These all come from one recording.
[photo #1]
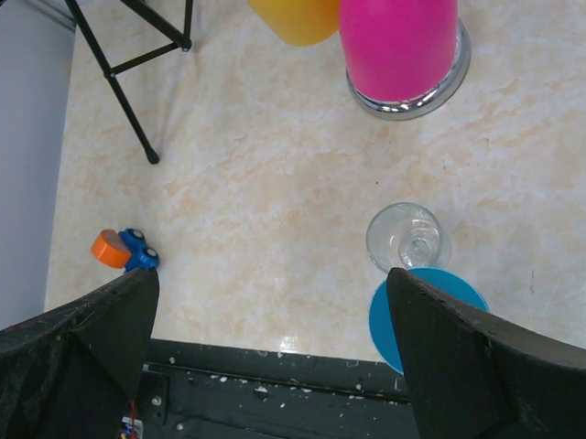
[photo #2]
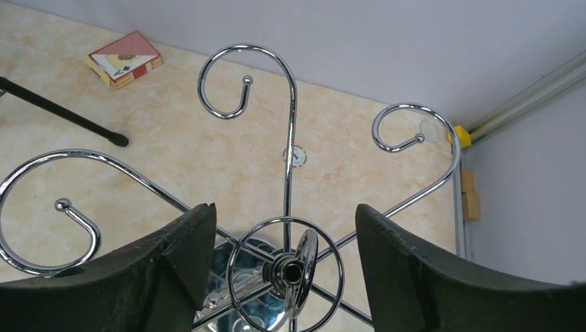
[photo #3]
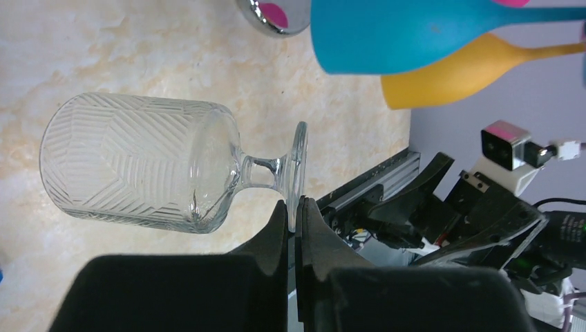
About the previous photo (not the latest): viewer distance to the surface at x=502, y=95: 21.8 in
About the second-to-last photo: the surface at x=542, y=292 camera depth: 1.6 in
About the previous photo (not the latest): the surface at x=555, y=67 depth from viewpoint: 19.0 in
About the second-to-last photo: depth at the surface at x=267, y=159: 20.6 in
